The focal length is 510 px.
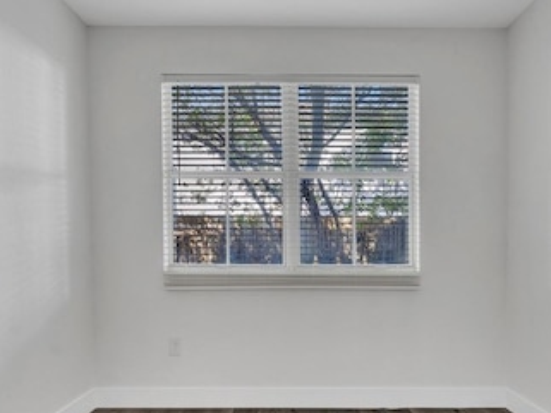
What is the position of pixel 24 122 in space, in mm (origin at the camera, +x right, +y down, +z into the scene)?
(-1228, -399, 2608)

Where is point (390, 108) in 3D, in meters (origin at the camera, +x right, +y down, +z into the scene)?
(0.76, -0.62, 3.43)

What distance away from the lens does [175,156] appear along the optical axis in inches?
134

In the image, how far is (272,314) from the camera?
3253 mm

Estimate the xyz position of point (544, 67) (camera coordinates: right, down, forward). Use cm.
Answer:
(150, -76, 292)

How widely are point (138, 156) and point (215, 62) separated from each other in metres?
0.78

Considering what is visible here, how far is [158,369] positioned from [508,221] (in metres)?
2.46

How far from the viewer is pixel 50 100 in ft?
9.51

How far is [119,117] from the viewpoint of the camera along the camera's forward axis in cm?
340

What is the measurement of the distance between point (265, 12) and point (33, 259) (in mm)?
1949

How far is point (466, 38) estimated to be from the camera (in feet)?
11.2

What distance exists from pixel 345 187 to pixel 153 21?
1593mm

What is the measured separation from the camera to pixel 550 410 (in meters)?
2.64

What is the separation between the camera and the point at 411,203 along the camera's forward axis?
3.37m

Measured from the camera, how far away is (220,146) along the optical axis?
341 centimetres

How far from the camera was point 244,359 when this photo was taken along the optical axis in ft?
10.6

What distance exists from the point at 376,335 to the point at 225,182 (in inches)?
55.2

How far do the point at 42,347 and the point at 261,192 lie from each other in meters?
1.59
